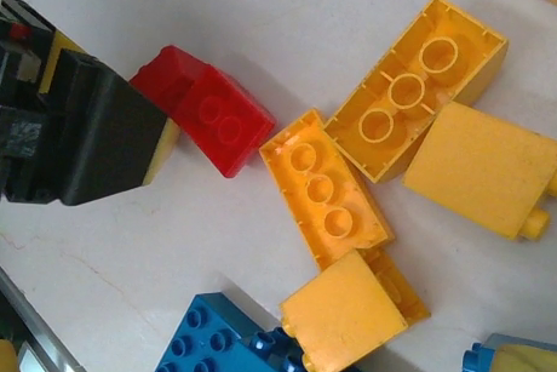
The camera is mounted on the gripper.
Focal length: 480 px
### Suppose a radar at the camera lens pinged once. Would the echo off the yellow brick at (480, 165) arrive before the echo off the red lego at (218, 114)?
yes

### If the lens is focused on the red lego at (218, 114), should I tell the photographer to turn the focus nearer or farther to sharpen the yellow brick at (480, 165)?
nearer

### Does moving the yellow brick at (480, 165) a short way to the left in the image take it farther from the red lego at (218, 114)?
no

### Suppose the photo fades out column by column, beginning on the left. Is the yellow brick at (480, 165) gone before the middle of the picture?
no

